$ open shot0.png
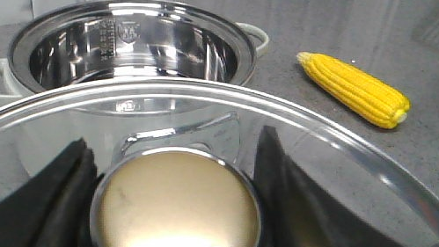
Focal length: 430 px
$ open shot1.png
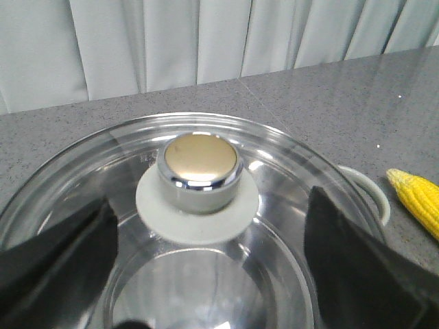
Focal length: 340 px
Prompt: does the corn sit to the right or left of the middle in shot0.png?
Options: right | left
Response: right

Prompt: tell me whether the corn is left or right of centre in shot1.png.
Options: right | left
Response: right

